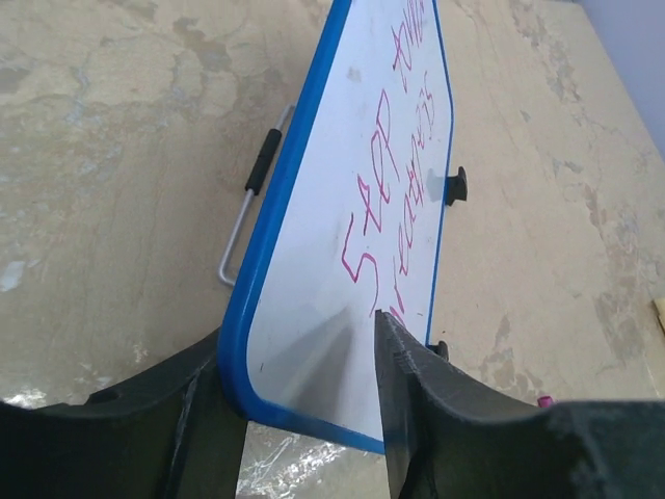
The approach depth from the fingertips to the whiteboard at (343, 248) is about 0.02 meters.
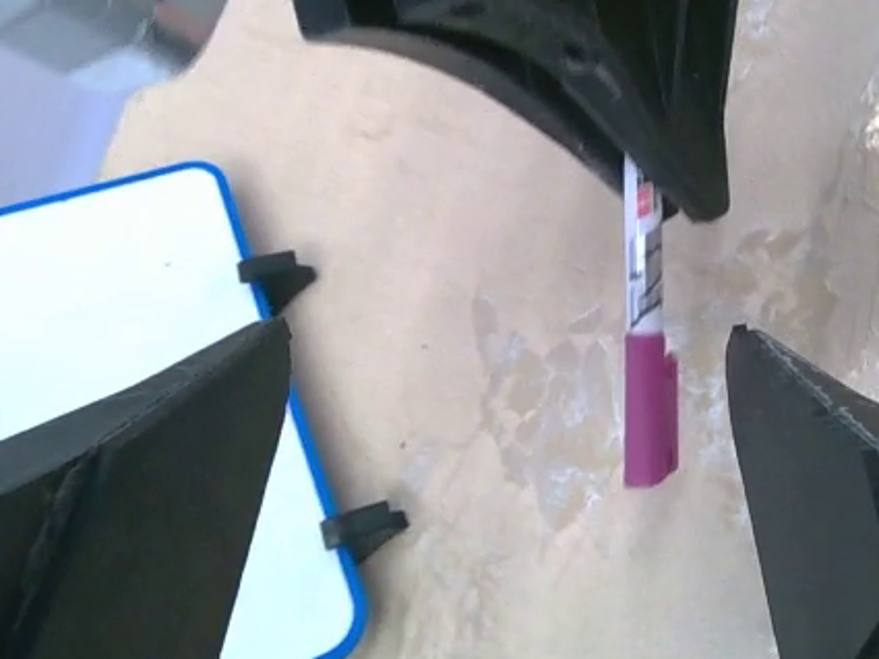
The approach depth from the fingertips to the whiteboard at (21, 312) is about 0.16 meters.
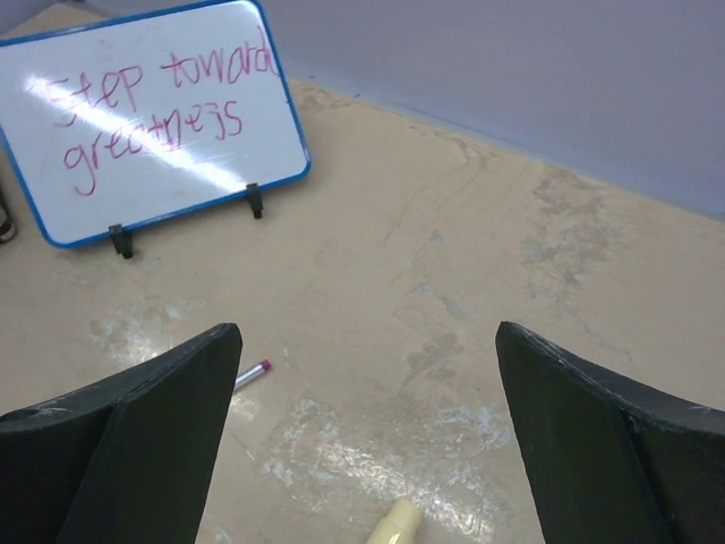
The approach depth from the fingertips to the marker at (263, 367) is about 0.13 meters.
